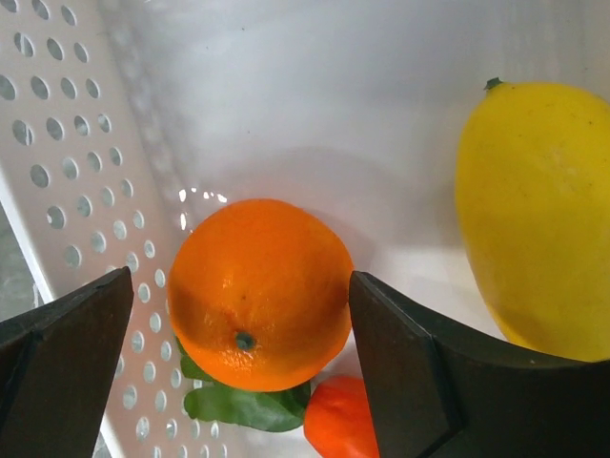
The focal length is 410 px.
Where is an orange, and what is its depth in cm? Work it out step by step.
Position in the image: (259, 276)
Edge pixels: (255, 390), (264, 199)
Size in the image = sqrt((264 - 255)^2 + (390 - 199)^2) = 191 px
True size: about 6.7 cm
Distance from the camera = focal length * true size / size in the image = 410 * 6.7 / 191 = 14.4 cm
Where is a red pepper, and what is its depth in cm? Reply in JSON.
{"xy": [337, 424], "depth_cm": 18.0}
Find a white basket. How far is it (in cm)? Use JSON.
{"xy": [295, 100], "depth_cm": 18.1}
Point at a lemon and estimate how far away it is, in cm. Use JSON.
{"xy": [554, 174], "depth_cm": 12.4}
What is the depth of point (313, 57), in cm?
17.5
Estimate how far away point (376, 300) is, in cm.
11.5
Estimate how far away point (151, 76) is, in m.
0.19
